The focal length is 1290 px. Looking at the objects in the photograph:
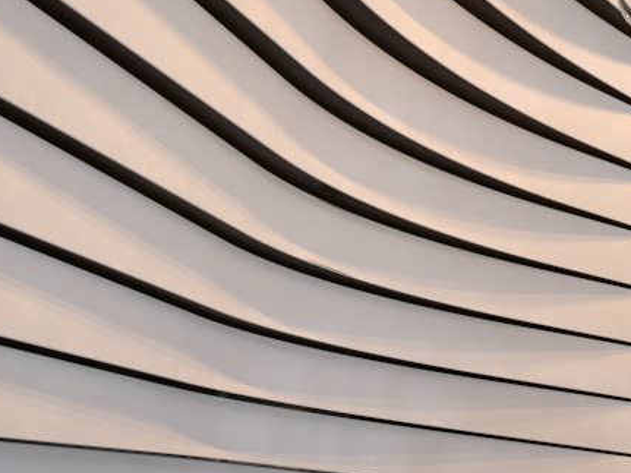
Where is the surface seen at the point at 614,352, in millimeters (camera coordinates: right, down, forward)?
(973, 367, 4178)

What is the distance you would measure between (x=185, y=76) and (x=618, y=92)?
1869 mm

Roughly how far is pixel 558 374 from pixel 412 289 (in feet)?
2.14

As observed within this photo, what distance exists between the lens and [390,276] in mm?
3717

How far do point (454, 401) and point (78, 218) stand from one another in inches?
72.3

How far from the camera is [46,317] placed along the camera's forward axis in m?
2.50

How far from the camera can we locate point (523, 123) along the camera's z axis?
390 cm

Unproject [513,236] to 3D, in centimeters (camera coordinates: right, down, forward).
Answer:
(60, 0, 394)

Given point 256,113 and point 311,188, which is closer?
point 256,113

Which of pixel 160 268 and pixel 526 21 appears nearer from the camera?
pixel 160 268

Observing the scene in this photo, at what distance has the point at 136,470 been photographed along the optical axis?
10.9ft

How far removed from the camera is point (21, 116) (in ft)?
7.53

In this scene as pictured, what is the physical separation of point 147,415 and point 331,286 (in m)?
0.76

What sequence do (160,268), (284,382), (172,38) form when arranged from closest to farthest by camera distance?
(172,38)
(160,268)
(284,382)

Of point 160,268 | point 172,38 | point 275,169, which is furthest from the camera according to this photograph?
point 275,169

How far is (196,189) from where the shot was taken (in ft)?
9.38

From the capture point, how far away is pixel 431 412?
3.99 meters

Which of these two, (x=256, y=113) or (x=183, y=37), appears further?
(x=256, y=113)

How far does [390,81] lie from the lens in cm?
342

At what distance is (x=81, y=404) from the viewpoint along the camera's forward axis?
2.77 meters

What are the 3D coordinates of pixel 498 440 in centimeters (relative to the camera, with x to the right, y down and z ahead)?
(59, 64, 409)

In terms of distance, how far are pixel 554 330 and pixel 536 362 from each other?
16 centimetres

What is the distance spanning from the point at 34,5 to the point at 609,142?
2.24 metres
